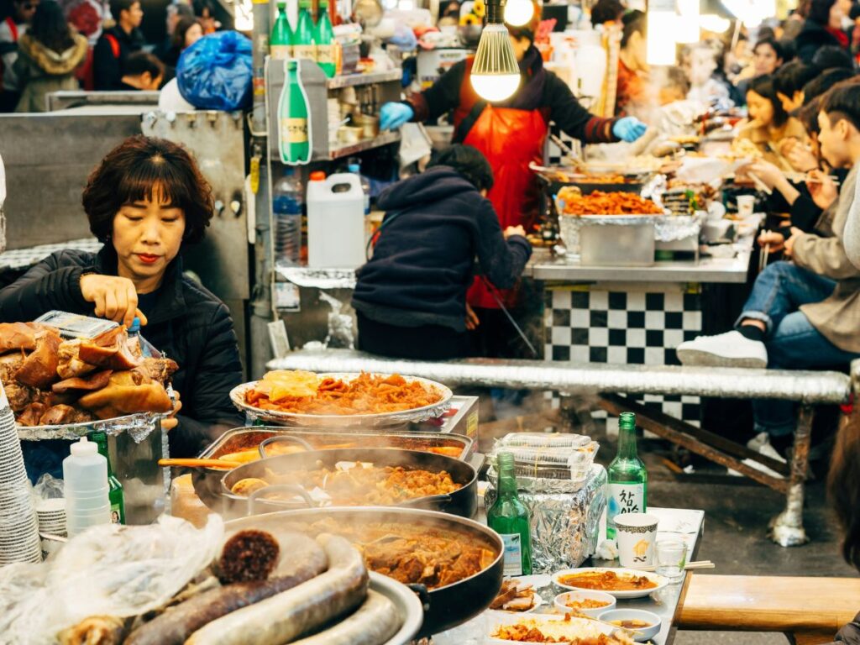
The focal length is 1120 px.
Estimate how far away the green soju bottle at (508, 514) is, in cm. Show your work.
Edge pixels: (499, 453), (517, 576)
Actual size ≈ 31.7 cm
Apparent size = √((517 − 499)² + (576 − 453)²) = 124 px
Distance = focal length × actual size ÷ apparent size = 1120 × 31.7 ÷ 124 = 286.3 cm
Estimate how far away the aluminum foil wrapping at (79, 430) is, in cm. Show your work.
Edge pixels: (16, 425), (160, 425)
Actual size ≈ 32.5 cm
Apparent size = 160 − 16 = 144 px
Distance = focal length × actual size ÷ apparent size = 1120 × 32.5 ÷ 144 = 252.8 cm
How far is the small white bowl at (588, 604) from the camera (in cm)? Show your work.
Edge pixels: (553, 598), (615, 607)
Actual size ≈ 14.9 cm
Apparent size = √((615 − 553)² + (607 − 598)²) = 63 px
Distance = focal length × actual size ÷ apparent size = 1120 × 14.9 ÷ 63 = 264.9 cm
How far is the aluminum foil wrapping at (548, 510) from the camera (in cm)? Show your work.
Edge pixels: (484, 504), (606, 504)
Actual size ≈ 31.8 cm
Apparent size = 606 − 484 = 122 px
Distance = focal length × actual size ÷ apparent size = 1120 × 31.8 ÷ 122 = 291.9 cm
